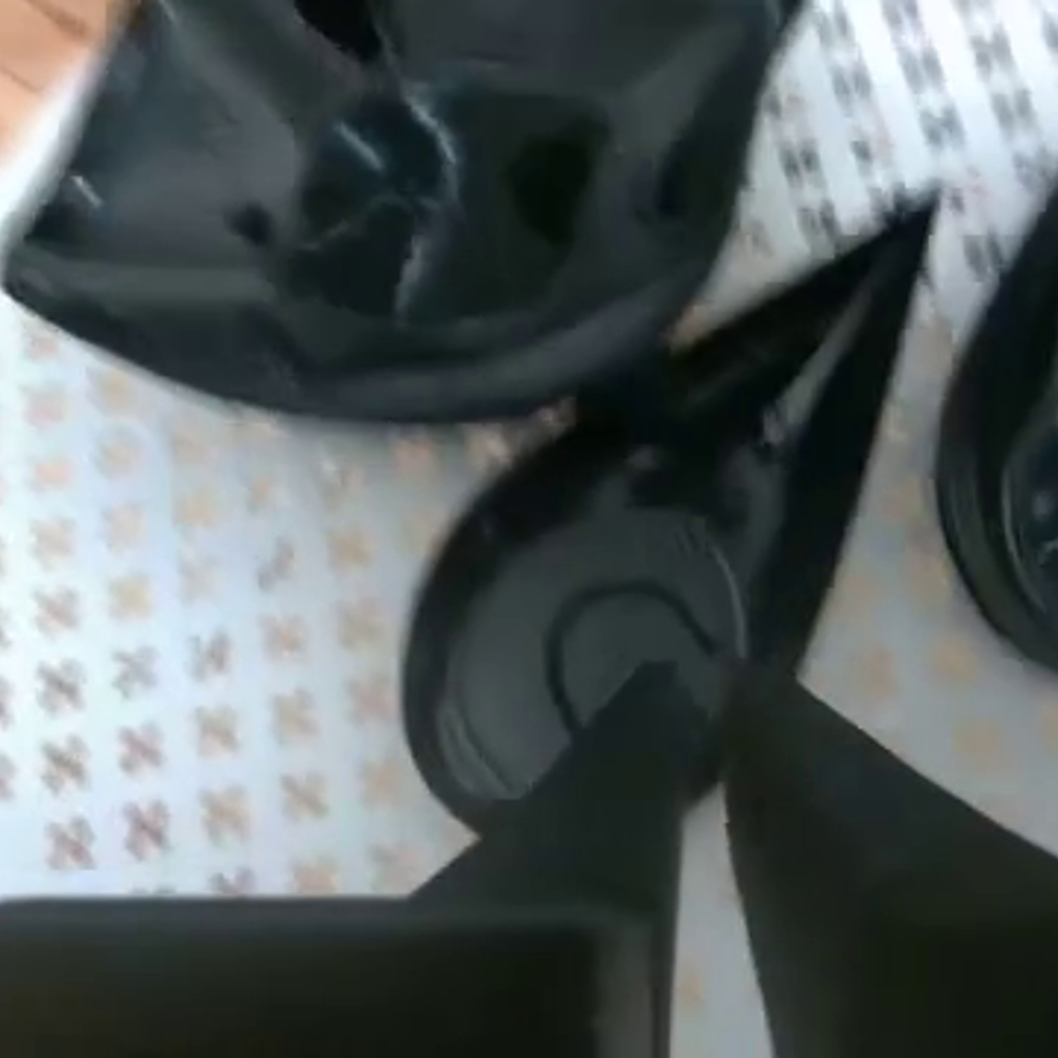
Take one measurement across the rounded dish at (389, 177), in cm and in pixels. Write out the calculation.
Actual span: about 9.2 cm
Edge pixels: (33, 211), (730, 211)
Apparent span = 730 - 33 = 697 px
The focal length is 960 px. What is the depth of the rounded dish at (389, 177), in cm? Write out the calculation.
Distance from the camera = focal length * actual span / apparent span = 960 * 9.2 / 697 = 12.7 cm
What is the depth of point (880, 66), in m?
0.152
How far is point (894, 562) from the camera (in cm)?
13.4
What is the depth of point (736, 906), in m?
0.126
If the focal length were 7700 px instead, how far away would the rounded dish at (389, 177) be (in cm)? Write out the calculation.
Distance from the camera = focal length * actual span / apparent span = 7700 * 9.2 / 697 = 101.6 cm
